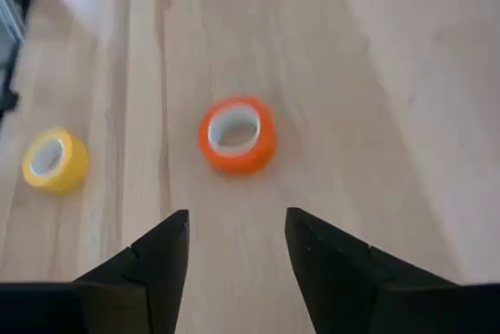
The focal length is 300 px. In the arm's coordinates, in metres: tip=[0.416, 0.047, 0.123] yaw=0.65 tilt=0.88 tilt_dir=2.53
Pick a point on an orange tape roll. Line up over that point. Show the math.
Orange tape roll: at (236, 135)
Going straight down, the gripper lands at: (280, 266)
Gap right in the picture ~ -0.023 m
Gap up in the picture ~ 0.103 m
Picture right, in the arm's axes = (cos(yaw), sin(yaw)) = (cos(0.65), sin(0.65)) = (0.796, 0.605)
Picture up, in the arm's axes = (-sin(yaw), cos(yaw)) = (-0.605, 0.796)
Move = gap right * picture right + gap up * picture up = -0.023 * (0.796, 0.605) + 0.103 * (-0.605, 0.796) = (-0.081, 0.068) m
New position = tip + move = (0.416, 0.047) + (-0.081, 0.068) = (0.335, 0.115) m
Distance to move = sqrt((-0.081)**2 + 0.068**2) = 0.106 m
Lined up to begin with (within 0.02 m)? 0.106 >= 0.02, so no
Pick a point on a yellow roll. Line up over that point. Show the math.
Yellow roll: at (55, 160)
Going straight down, the gripper lands at: (280, 266)
Gap right in the picture ~ -0.207 m
Gap up in the picture ~ 0.107 m
Picture right, in the arm's axes = (cos(yaw), sin(yaw)) = (cos(0.65), sin(0.65)) = (0.796, 0.605)
Picture up, in the arm's axes = (-sin(yaw), cos(yaw)) = (-0.605, 0.796)
Move = gap right * picture right + gap up * picture up = -0.207 * (0.796, 0.605) + 0.107 * (-0.605, 0.796) = (-0.230, -0.040) m
New position = tip + move = (0.416, 0.047) + (-0.230, -0.040) = (0.186, 0.007) m
Distance to move = sqrt((-0.230)**2 + (-0.040)**2) = 0.233 m
Lined up to begin with (within 0.02 m)? 0.233 >= 0.02, so no
